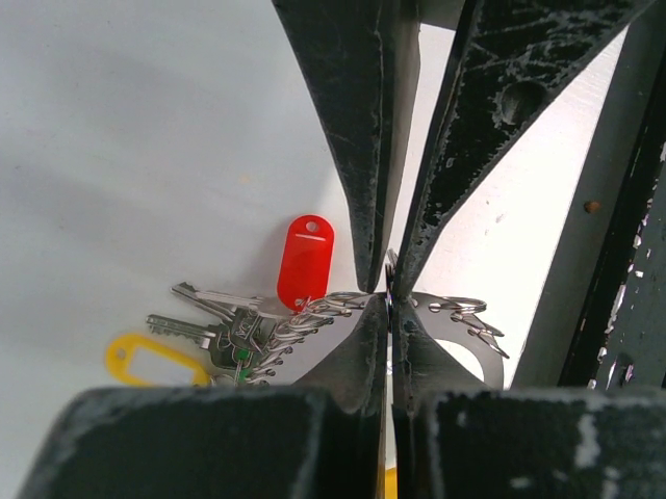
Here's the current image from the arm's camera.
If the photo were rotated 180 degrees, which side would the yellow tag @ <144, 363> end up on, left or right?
right

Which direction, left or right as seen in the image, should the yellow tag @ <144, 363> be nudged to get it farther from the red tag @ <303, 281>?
left

